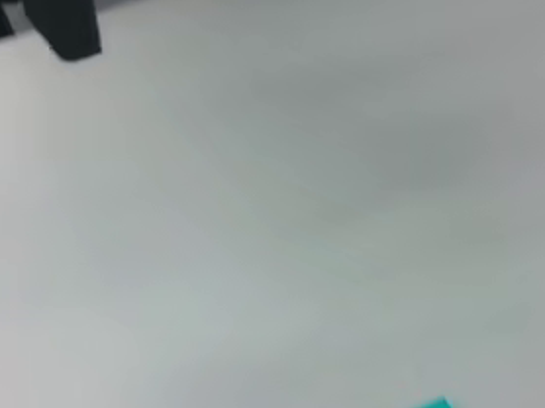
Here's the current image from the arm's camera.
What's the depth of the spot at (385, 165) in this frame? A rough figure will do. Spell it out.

Fifty-four centimetres

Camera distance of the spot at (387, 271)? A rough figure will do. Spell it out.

Forty-nine centimetres

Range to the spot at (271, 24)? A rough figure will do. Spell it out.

Sixty-seven centimetres

